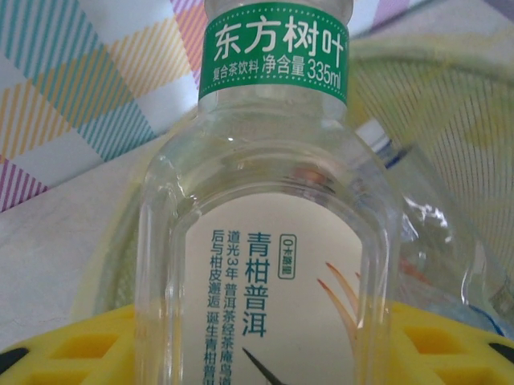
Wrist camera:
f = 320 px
Prompt: Where would the white printed label be in the camera's coordinate system (x right, y down, z forward)? Give x, y, z in cm.
Response: (0.4, 1.3, 6.0)

